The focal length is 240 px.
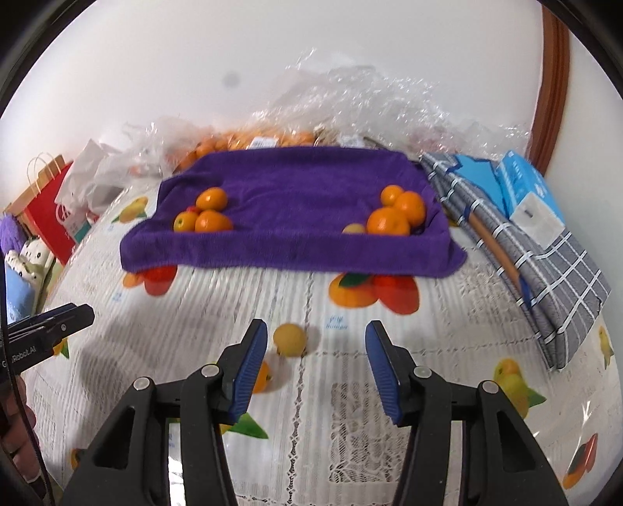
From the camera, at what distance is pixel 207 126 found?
0.442 m

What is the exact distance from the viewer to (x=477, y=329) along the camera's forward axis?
0.584 feet

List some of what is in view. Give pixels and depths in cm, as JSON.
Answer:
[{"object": "tablecloth", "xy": [448, 343], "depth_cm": 17.3}]

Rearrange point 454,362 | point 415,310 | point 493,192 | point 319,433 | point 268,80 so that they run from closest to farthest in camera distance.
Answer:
point 319,433 → point 454,362 → point 415,310 → point 493,192 → point 268,80

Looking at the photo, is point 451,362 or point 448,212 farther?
point 448,212

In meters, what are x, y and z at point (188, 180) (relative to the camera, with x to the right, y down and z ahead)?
(-0.182, -0.120, 0.291)

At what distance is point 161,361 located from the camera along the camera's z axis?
6.41 inches

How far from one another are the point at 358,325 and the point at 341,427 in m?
0.083

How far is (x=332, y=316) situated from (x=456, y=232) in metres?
0.194

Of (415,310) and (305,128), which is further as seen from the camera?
(305,128)

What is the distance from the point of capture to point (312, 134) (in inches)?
15.28

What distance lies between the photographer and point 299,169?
0.351 metres

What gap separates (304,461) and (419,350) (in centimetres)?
12.0

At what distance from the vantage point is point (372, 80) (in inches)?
13.87

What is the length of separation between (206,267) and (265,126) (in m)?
0.329

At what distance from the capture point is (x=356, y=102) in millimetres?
374

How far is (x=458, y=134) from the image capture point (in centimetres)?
37.1

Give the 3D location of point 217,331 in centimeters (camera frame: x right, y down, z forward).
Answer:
(-8.4, 5.6, 18.6)
